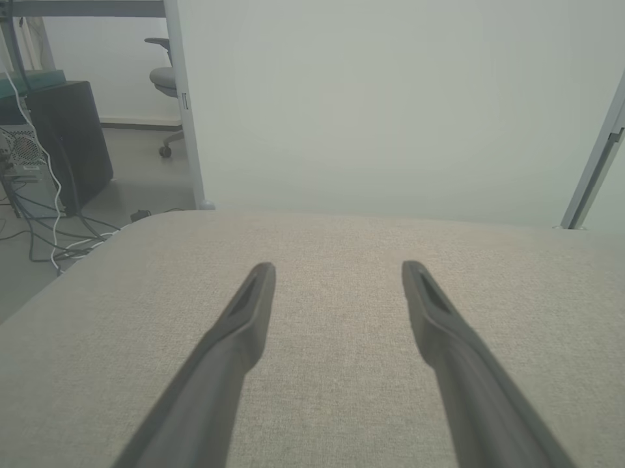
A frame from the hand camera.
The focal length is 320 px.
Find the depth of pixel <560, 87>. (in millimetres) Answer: Around 653 millimetres.
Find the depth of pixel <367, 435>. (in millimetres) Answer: Around 208 millimetres.
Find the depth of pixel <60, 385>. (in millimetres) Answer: Around 251 millimetres.
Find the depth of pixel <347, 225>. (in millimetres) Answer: Around 489 millimetres.
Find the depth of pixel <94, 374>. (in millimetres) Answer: Around 259 millimetres.
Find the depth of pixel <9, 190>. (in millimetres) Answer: Around 1255 millimetres.
